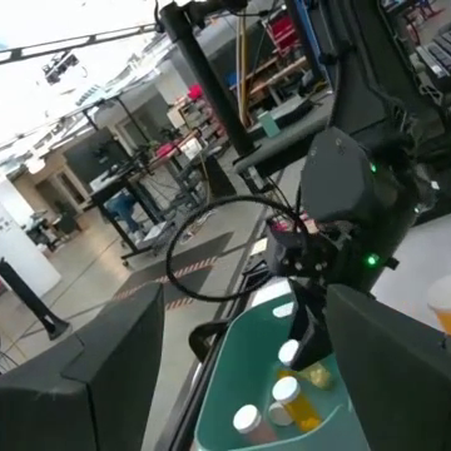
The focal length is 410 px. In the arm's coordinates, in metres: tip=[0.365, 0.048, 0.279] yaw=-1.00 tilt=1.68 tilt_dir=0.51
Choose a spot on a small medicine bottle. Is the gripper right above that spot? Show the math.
Small medicine bottle: at (286, 392)
Spot straight below the gripper: below the image
Error right in the image ≈ -0.048 m
Error up in the image ≈ 0.236 m
Image right, in the arm's axes = (cos(yaw), sin(yaw)) = (cos(-1.00), sin(-1.00)) = (0.540, -0.841)
Image up, in the arm's axes = (-sin(yaw), cos(yaw)) = (0.841, 0.540)
Move = error right * image right + error up * image up = -0.048 * (0.540, -0.841) + 0.236 * (0.841, 0.540) = (0.173, 0.168) m
Goal = tip + move = (0.365, 0.048) + (0.173, 0.168) = (0.538, 0.216) m
Length of the move = sqrt(0.173^2 + 0.168^2) = 0.241 m
Lined up (within 0.02 m)? 0.241 >= 0.02, so no
